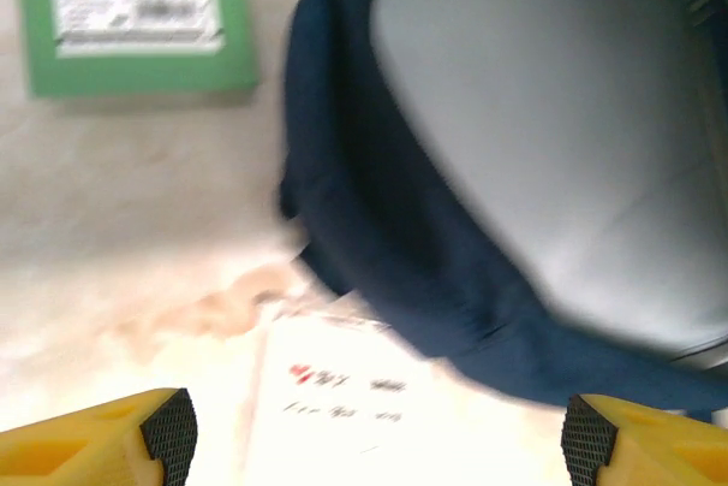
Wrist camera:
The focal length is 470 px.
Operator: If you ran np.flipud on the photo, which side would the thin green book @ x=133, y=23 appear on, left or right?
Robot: Left.
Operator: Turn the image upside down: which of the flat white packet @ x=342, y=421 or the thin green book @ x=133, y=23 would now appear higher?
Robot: The flat white packet.
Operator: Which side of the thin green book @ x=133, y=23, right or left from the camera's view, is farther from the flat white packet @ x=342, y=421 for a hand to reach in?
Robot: Left.
